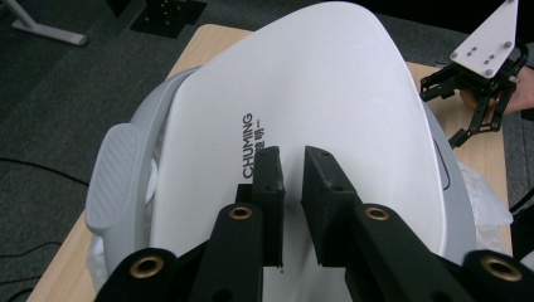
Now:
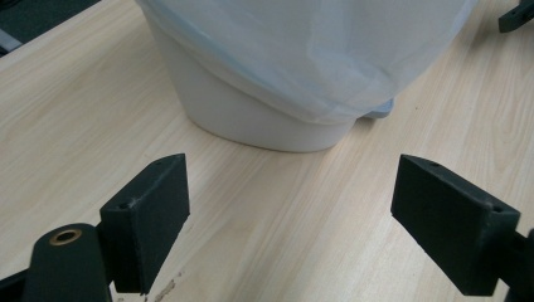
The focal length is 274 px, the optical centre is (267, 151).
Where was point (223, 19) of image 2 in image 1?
out of view
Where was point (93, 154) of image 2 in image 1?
out of view
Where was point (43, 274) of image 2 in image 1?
on the gripper
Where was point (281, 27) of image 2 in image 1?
out of view
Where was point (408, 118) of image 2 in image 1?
hidden
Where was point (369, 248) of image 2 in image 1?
out of view
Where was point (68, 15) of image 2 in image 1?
[20, 96]
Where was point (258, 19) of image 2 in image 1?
out of view
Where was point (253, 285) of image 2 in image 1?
out of view
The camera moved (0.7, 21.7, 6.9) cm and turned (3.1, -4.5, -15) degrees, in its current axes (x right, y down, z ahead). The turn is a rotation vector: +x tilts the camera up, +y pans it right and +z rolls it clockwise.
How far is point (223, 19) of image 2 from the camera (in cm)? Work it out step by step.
Match in image 1: out of view, so can't triangulate
Depth ≈ 12.8 cm
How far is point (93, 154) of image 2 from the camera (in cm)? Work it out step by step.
Match in image 1: out of view, so can't triangulate
Depth ≈ 26.0 cm
